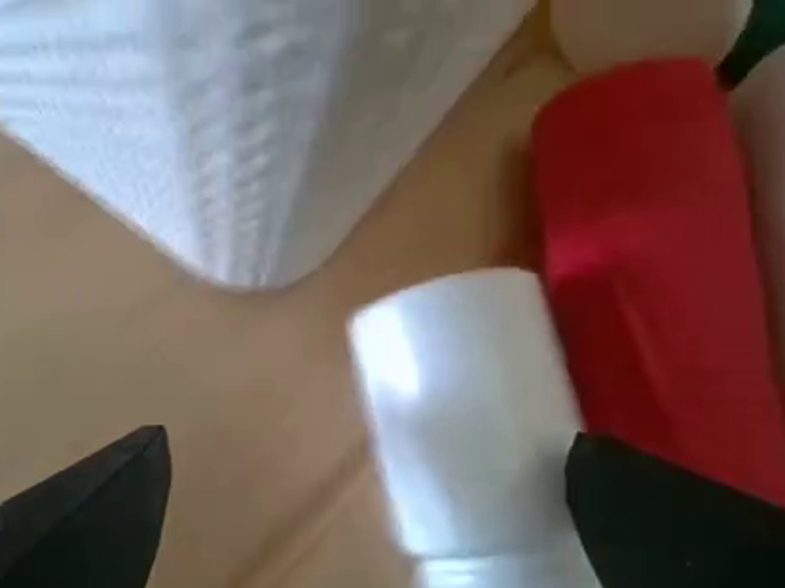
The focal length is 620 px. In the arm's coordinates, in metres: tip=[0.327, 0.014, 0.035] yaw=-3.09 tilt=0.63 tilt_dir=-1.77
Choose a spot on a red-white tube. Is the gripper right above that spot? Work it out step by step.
Red-white tube: pixel (649, 266)
Spot straight below the gripper: (331, 467)
Error right in the image ≈ 0.059 m
Error up in the image ≈ 0.039 m
Image right, in the arm's axes = (cos(yaw), sin(yaw)) = (cos(-3.09), sin(-3.09)) = (-0.999, -0.052)
Image up, in the arm's axes = (-sin(yaw), cos(yaw)) = (0.052, -0.999)
Move = error right · image right + error up · image up = 0.059 · (-0.999, -0.052) + 0.039 · (0.052, -0.999) = (-0.057, -0.042) m
New position = tip + move = (0.327, 0.014) + (-0.057, -0.042) = (0.270, -0.028) m
Length of the move = √((-0.057)² + (-0.042)²) = 0.071 m
Lined up (within 0.02 m)? 0.071 ≥ 0.02, so no
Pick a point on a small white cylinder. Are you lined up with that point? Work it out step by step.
Small white cylinder: pixel (478, 456)
Spot straight below the gripper: (331, 467)
Error right in the image ≈ 0.021 m
Error up in the image ≈ 0.000 m
Image right, in the arm's axes = (cos(yaw), sin(yaw)) = (cos(-3.09), sin(-3.09)) = (-0.999, -0.052)
Image up, in the arm's axes = (-sin(yaw), cos(yaw)) = (0.052, -0.999)
Move = error right · image right + error up · image up = 0.021 · (-0.999, -0.052) + 0.000 · (0.052, -0.999) = (-0.021, -0.001) m
New position = tip + move = (0.327, 0.014) + (-0.021, -0.001) = (0.306, 0.013) m
Length of the move = √((-0.021)² + (-0.001)²) = 0.021 m
Lined up (within 0.02 m)? 0.021 ≥ 0.02, so no
